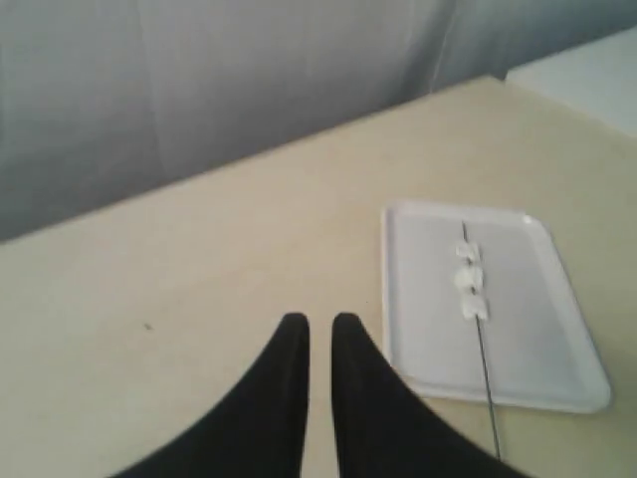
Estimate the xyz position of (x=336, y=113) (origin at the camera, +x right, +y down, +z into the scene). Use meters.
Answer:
(0.033, -0.176, 0.830)

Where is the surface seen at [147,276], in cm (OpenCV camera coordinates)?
(-16.2, 5.7, 46.9)

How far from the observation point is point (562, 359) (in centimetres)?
45.0

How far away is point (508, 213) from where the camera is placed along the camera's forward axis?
1.964 feet

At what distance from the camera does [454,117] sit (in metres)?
0.792

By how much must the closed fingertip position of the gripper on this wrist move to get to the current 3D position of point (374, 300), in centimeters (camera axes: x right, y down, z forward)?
(5.5, 5.1, 36.5)

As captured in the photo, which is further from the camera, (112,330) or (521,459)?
(112,330)

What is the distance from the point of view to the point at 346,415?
0.086 meters

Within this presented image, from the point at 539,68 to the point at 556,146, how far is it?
0.274 metres

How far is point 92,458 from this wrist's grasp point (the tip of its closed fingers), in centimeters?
29.9

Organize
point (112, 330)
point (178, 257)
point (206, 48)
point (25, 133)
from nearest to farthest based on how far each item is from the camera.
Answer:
point (112, 330)
point (178, 257)
point (25, 133)
point (206, 48)

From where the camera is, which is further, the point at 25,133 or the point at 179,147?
the point at 179,147

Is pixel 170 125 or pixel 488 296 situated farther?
pixel 170 125

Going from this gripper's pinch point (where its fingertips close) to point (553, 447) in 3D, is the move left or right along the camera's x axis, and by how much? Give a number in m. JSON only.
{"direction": "right", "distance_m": 0.184}

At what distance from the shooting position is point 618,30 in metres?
1.274

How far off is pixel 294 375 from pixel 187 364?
0.344 metres

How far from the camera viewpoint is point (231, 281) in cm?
47.9

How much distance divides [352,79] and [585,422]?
1.912 feet

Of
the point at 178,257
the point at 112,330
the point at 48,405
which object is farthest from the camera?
the point at 178,257

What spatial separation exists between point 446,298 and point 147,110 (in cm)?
42.2

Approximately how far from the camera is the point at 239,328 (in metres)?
0.438

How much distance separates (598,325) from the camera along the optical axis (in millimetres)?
488

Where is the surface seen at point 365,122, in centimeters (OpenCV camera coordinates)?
(7.4, -14.4, 75.1)

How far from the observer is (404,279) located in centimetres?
50.7

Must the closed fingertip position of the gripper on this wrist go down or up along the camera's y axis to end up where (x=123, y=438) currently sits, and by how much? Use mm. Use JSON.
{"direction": "down", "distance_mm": 125}

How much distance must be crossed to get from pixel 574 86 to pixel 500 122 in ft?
0.716

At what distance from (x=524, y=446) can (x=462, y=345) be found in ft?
0.310
